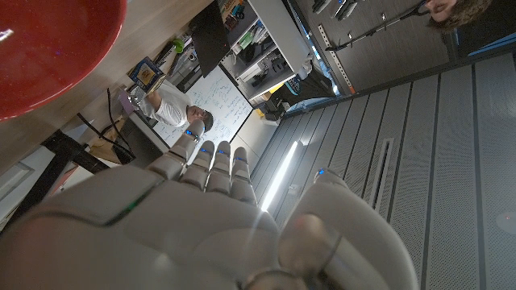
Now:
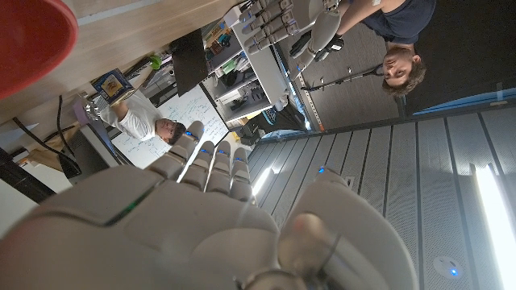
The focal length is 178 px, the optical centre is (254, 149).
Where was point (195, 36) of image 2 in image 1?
[212, 10]
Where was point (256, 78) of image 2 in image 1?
[276, 47]
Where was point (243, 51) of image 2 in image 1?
[259, 20]
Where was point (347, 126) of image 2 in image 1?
[383, 84]
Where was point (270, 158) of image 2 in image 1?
[297, 130]
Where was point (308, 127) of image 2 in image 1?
[336, 92]
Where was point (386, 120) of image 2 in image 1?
[432, 68]
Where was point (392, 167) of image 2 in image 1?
[440, 121]
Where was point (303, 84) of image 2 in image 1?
[328, 44]
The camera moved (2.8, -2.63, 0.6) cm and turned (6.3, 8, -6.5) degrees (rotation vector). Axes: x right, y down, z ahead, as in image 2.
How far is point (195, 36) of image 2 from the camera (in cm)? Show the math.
Match in image 1: (212, 10)
Lens distortion: small, but non-square pixels can throw off triangulation
Depth by eye ≈ 68.7 cm
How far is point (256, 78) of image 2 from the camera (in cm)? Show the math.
Match in image 1: (276, 47)
Lens distortion: small, but non-square pixels can throw off triangulation
Depth by eye ≈ 161.9 cm
